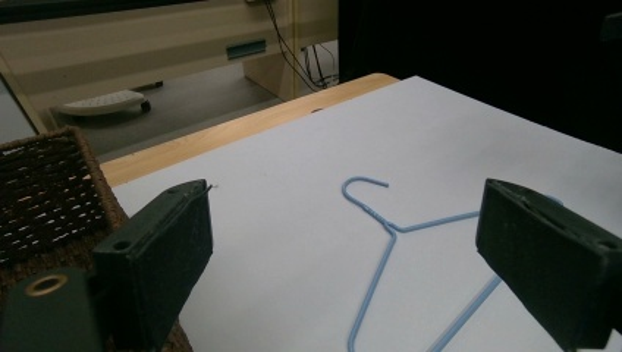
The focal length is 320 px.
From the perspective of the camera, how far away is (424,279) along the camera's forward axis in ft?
0.99

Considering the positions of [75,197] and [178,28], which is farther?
[178,28]

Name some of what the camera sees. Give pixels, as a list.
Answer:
- hanger [392, 228]

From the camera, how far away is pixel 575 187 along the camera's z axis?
0.41m

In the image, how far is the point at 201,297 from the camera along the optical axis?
0.28 meters

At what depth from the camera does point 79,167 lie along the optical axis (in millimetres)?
301

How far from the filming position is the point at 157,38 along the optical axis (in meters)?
1.26

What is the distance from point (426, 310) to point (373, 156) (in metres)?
0.23

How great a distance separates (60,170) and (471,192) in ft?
1.48

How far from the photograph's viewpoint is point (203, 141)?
509 millimetres

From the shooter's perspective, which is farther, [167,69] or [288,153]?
[167,69]

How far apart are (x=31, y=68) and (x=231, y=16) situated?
30.06 inches

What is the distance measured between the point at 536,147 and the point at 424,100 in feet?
0.67

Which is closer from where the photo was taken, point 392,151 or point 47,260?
point 47,260

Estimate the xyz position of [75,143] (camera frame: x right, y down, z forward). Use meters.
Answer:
(-0.215, -0.030, 0.289)

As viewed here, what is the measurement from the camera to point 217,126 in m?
0.55

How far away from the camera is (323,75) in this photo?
207.9cm

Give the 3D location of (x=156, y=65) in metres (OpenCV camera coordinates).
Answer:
(-0.633, -0.455, 1.303)
